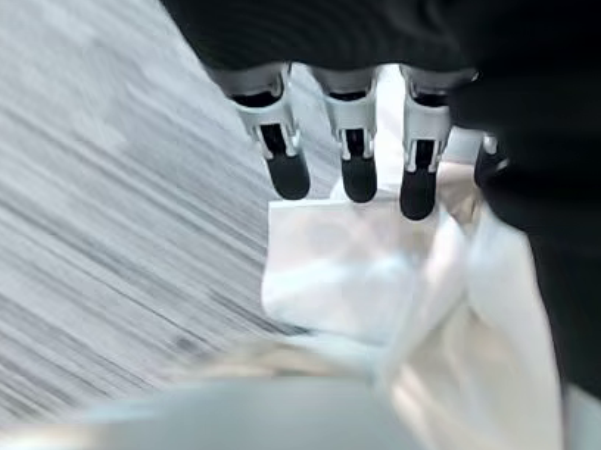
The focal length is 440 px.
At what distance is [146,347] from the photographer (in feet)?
1.908

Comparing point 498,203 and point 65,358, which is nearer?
point 498,203

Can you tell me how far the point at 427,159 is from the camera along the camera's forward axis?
16.6 cm

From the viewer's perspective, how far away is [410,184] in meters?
0.178

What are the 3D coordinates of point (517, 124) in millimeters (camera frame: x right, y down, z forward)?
(32, -15, 62)

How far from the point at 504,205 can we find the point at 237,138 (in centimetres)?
55.8

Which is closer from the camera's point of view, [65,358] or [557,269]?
[557,269]

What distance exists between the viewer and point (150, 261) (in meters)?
0.598

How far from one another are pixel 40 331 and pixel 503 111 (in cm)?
65.2

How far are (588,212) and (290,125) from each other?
0.351 ft

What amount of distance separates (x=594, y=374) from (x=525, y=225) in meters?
0.030

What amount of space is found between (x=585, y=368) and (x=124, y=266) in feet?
1.942

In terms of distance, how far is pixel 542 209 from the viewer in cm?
6.5

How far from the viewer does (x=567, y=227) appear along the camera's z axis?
62mm

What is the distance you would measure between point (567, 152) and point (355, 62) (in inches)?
1.77

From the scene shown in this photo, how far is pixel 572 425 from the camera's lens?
0.261 feet

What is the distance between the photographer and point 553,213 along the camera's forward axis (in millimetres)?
63

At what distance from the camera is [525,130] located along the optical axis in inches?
2.44

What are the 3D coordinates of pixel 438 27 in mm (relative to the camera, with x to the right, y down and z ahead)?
(22, -31, 68)

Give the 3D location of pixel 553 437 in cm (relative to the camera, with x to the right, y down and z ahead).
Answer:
(12.8, 10.9, 20.9)
